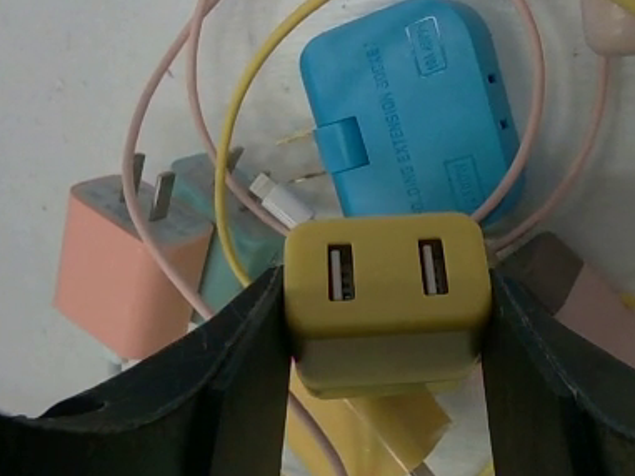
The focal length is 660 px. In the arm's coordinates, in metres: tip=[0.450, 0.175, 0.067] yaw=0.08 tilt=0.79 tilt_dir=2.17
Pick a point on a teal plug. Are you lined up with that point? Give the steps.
Teal plug: at (257, 245)
Spot straight below the gripper: (388, 285)
Gap right in the picture ≈ -0.064 m
Gap up in the picture ≈ -0.007 m (as if seen from straight overhead; perspective puts the point's pixel above the landing spot)
Picture right, in the arm's axes = (cos(yaw), sin(yaw)) = (cos(0.08), sin(0.08)) = (0.997, 0.080)
Picture up, in the arm's axes = (-sin(yaw), cos(yaw)) = (-0.080, 0.997)
Move = gap right × picture right + gap up × picture up = -0.064 × (0.997, 0.080) + (-0.007) × (-0.080, 0.997) = (-0.063, -0.012) m
Goal = tip + move = (0.450, 0.175) + (-0.063, -0.012) = (0.387, 0.163) m
Length of the move = √((-0.063)² + (-0.012)²) = 0.064 m
Lined up (within 0.02 m)? 0.064 ≥ 0.02, so no
